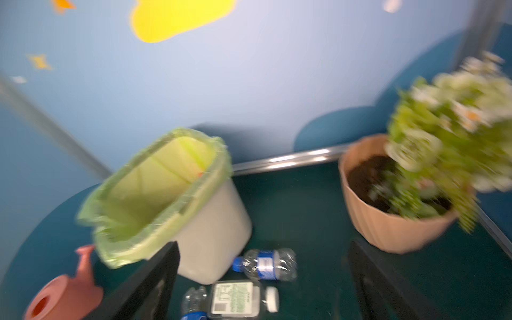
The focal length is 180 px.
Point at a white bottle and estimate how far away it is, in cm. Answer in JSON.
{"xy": [239, 300], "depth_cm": 39.7}
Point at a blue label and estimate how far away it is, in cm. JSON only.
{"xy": [265, 256], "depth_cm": 42.5}
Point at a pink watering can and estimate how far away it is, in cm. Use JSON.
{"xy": [68, 298], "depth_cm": 45.8}
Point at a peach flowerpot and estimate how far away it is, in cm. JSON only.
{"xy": [397, 235], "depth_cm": 32.8}
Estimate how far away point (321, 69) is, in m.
0.44
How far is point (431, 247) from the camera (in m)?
0.39
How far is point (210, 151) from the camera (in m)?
0.40
